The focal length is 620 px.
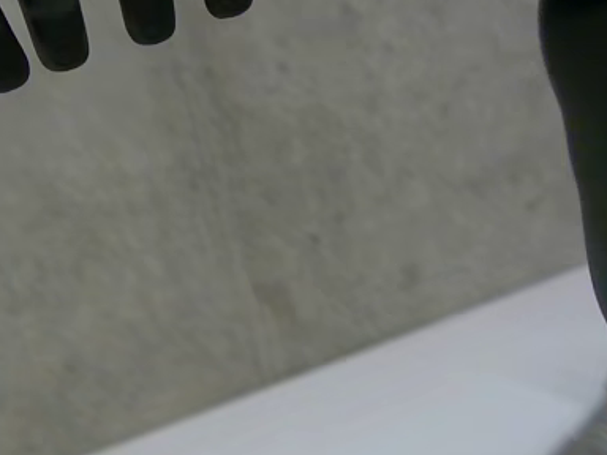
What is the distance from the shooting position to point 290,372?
2.419 ft

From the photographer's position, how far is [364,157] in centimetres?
75.5

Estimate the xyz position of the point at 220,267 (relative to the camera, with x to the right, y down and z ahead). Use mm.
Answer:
(-94, 46, 696)

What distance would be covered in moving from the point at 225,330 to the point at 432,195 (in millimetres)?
310

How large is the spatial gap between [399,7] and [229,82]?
232mm

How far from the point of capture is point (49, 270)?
0.625 metres

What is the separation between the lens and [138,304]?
0.663 metres

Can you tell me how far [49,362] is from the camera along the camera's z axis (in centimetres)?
63.2

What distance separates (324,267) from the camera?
2.447 feet

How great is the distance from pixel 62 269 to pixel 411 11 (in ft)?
1.658

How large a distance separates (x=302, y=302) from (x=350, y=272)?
0.229ft

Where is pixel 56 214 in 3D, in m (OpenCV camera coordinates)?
(-0.256, -0.014, 0.624)

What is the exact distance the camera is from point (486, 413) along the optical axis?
1.985 feet

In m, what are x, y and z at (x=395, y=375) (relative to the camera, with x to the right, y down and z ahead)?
(0.102, 0.166, 0.701)

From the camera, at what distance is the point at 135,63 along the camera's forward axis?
64.4 centimetres

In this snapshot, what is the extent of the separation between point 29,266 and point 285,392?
31.5cm

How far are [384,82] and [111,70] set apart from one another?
32.1 centimetres

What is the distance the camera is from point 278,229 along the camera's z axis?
72.0cm
